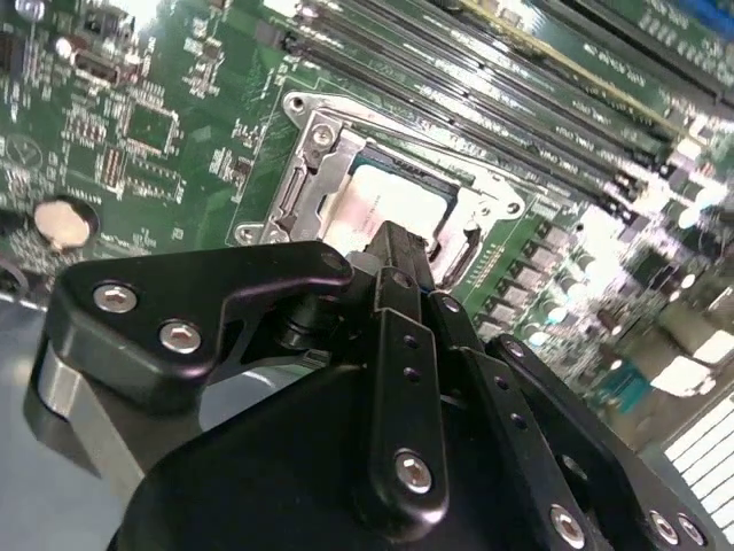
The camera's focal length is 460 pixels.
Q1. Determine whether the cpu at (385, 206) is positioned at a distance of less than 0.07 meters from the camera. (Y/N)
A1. N

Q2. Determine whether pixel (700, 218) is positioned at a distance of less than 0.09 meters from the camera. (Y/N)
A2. N

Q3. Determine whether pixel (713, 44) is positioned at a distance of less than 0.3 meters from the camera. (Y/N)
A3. Y

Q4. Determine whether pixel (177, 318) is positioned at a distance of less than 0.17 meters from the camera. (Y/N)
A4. Y

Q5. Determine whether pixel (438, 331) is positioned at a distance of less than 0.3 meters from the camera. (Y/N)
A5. Y

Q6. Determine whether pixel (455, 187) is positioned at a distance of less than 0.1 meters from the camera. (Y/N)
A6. N

